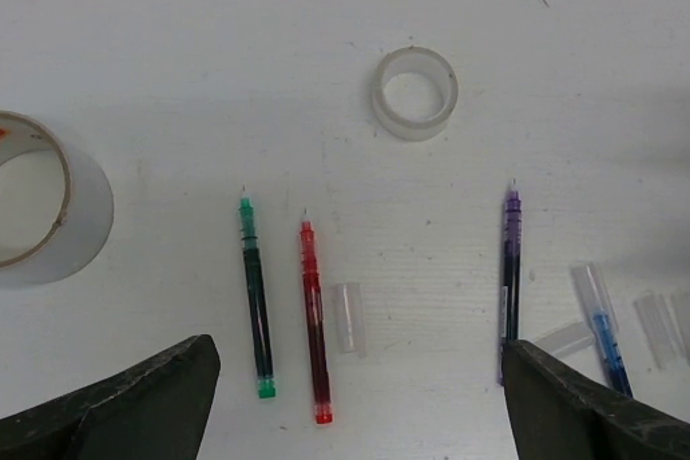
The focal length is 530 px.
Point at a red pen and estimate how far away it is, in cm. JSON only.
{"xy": [308, 236], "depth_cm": 30.4}
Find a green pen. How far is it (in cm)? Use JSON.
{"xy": [248, 219], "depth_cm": 30.4}
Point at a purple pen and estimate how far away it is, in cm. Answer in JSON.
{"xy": [510, 306], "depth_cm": 30.6}
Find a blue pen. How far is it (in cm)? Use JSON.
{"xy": [587, 276], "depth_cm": 31.4}
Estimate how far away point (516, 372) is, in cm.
13.7
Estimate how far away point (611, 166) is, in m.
0.322
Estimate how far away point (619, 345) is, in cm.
31.1
